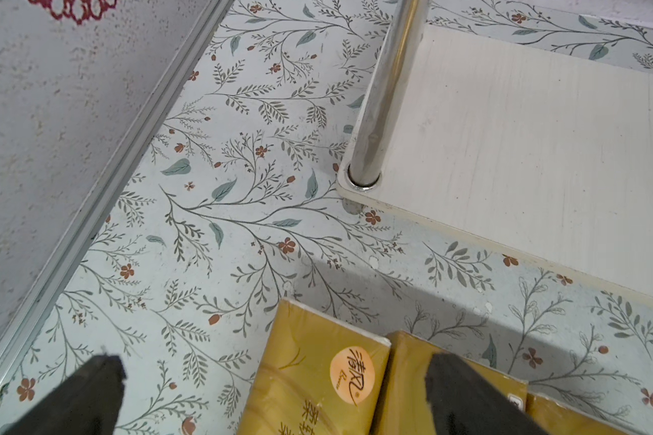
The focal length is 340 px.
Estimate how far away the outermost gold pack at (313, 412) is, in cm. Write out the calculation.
Physical size ≈ 7.7 cm
Edge pixels: (250, 391), (368, 430)
Size in the image = √((368 − 250)² + (430 − 391)²) = 124 px
Depth = focal length × physical size ÷ size in the image = 340 × 7.7 ÷ 124 = 21.1 cm
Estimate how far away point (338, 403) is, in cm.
21.6
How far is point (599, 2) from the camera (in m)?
0.425
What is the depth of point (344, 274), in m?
0.321
